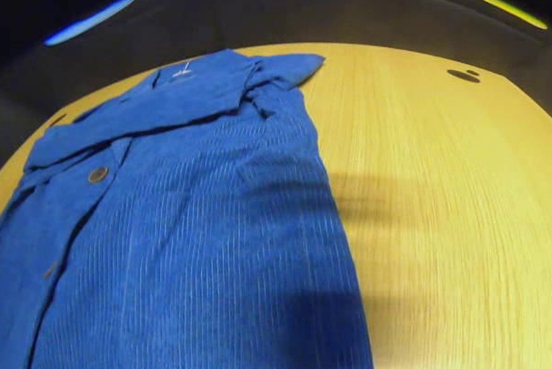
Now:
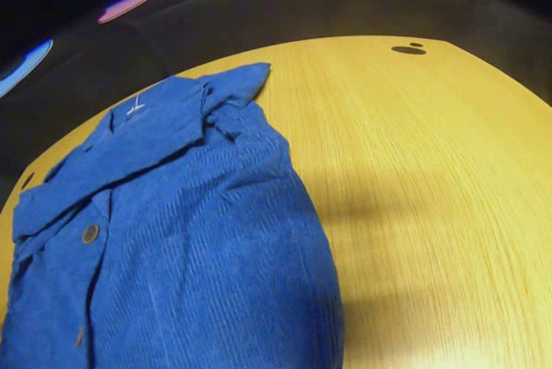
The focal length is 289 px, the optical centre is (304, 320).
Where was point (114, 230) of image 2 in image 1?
[121, 175]
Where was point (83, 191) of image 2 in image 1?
[105, 135]
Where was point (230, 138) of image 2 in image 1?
[263, 115]
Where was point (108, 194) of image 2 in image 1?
[128, 142]
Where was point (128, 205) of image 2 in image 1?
[144, 156]
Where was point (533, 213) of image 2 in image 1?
[540, 252]
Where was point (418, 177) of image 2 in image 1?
[438, 192]
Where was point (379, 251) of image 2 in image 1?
[382, 252]
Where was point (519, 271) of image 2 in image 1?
[515, 302]
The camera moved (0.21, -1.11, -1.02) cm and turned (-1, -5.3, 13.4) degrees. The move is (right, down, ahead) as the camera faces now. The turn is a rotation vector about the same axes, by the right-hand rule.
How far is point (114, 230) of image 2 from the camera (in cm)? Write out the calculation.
Same point in image 1: (121, 175)
Lens distortion: too large to triangulate
Depth ≈ 19.4 cm
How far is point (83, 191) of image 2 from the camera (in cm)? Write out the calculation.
Same point in image 1: (105, 135)
Lens distortion: too large to triangulate
Depth ≈ 20.4 cm
